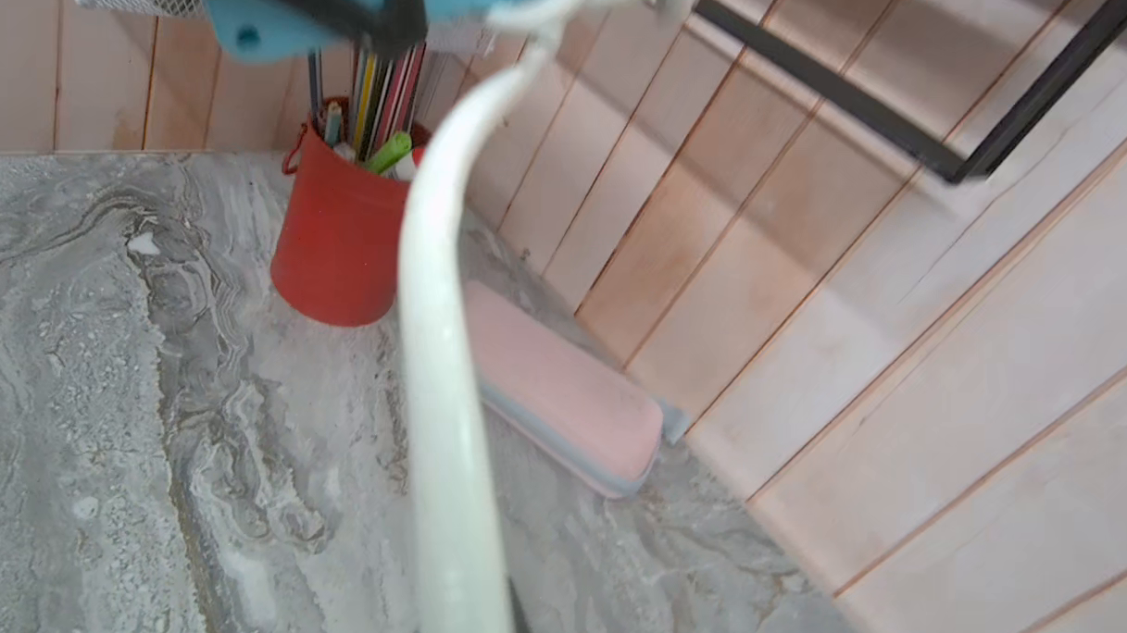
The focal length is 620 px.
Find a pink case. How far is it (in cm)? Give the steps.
Pixel: (569, 403)
Endpoints: (519, 429), (581, 348)
Span in the image = sqrt((581 - 519)^2 + (429 - 348)^2) = 102 px
Actual span: about 6.9 cm
Distance from the camera = focal length * actual span / span in the image = 620 * 6.9 / 102 = 41.9 cm
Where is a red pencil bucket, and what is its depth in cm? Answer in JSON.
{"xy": [335, 265], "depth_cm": 39.8}
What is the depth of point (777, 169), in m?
0.454
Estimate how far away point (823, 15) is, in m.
0.420
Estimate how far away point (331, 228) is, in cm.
38.6
